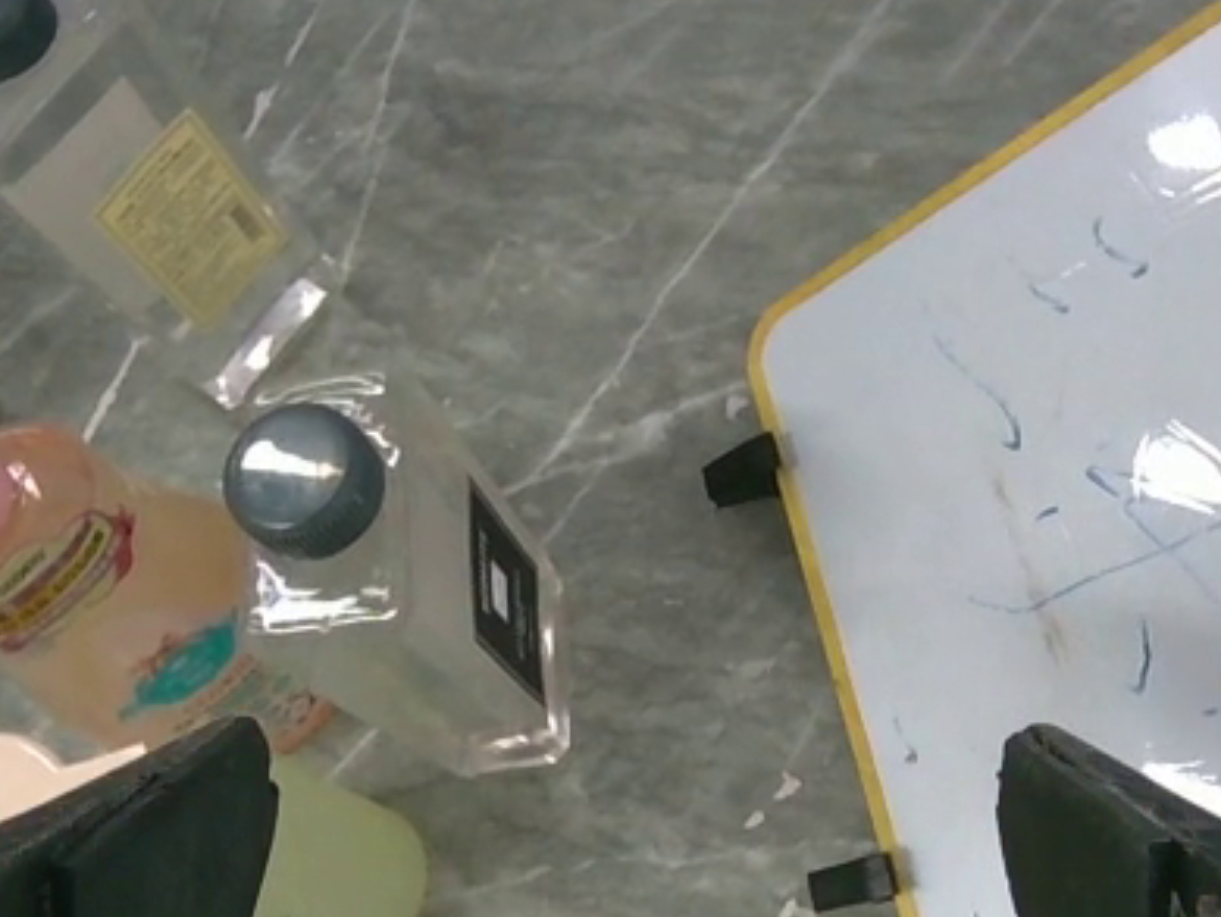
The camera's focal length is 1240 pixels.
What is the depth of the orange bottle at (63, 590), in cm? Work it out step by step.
True size ~ 6.1 cm
Opposite edges: (8, 675), (136, 479)
Size in pixels = sqrt((136 - 8)**2 + (675 - 479)**2) = 234 px
Depth = focal length * true size / size in pixels = 1240 * 6.1 / 234 = 32.3 cm
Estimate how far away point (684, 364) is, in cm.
48.1
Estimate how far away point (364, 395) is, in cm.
30.5
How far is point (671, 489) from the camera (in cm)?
46.4
